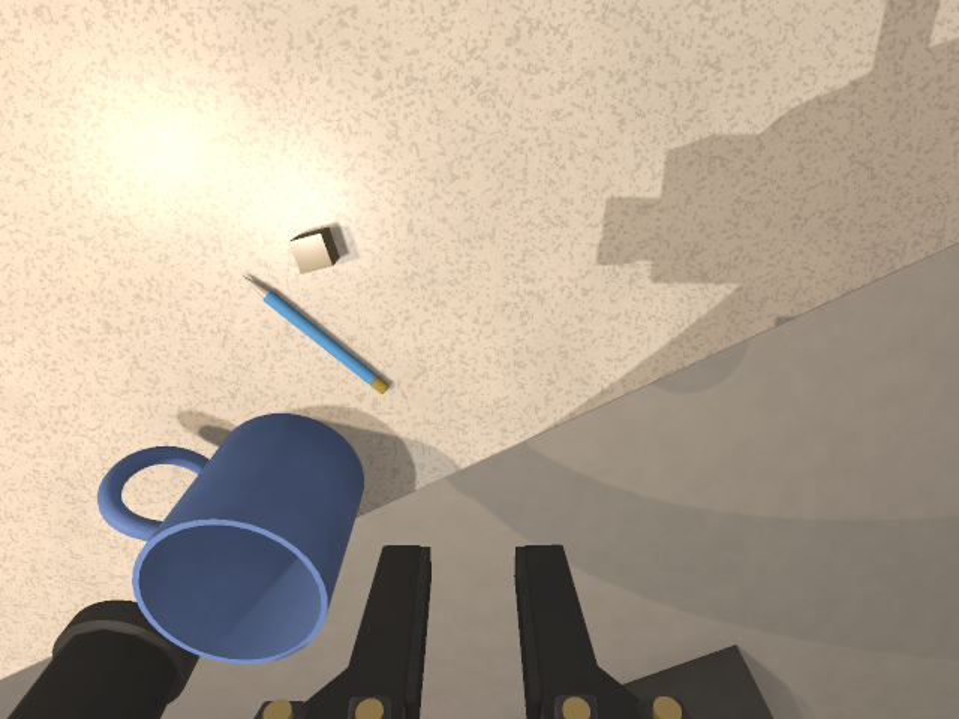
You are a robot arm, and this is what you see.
[request] How much farther forward along the gripper's pointing direction is the spot at (120, 150) than the fingertips? A rough figure will do.
[reply] 19 cm
[request] I'm aiming for the spot at (826, 192): left or right from here?
[reply] right
[request] What forward advance puts the fingertips level with the mug? A rough figure will do.
[reply] 15 cm
